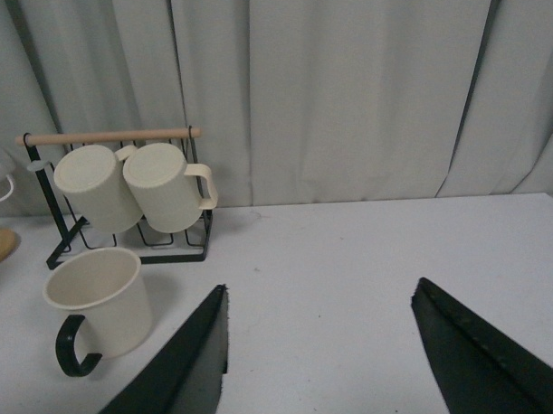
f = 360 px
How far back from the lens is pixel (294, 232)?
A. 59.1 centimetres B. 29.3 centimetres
A
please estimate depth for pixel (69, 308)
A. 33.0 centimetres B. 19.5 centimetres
A
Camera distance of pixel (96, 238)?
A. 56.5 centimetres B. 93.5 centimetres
A
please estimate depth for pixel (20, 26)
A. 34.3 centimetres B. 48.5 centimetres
B
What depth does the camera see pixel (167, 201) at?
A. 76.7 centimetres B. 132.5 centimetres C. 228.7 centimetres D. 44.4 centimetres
D
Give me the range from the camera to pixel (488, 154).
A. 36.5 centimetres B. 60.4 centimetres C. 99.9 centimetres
B
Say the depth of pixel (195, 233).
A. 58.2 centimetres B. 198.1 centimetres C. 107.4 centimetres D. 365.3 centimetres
A
